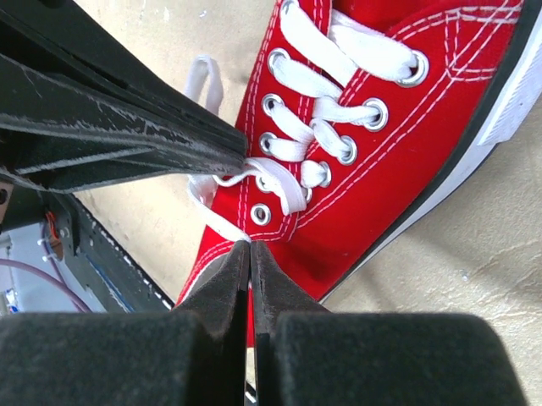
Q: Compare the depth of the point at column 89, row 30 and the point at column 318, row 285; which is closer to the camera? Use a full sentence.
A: Of the point at column 89, row 30 and the point at column 318, row 285, the shallower in depth is the point at column 89, row 30.
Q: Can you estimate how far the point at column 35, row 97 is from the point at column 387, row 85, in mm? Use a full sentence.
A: The distance of the point at column 387, row 85 from the point at column 35, row 97 is about 95 mm.
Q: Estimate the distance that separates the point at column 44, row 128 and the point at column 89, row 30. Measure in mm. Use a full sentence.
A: The point at column 89, row 30 lies at a distance from the point at column 44, row 128 of about 32 mm.
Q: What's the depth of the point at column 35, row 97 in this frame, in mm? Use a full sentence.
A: From the lens, the point at column 35, row 97 is about 90 mm away.
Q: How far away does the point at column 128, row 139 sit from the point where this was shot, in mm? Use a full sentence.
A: The distance between the lens and the point at column 128, row 139 is 109 mm.
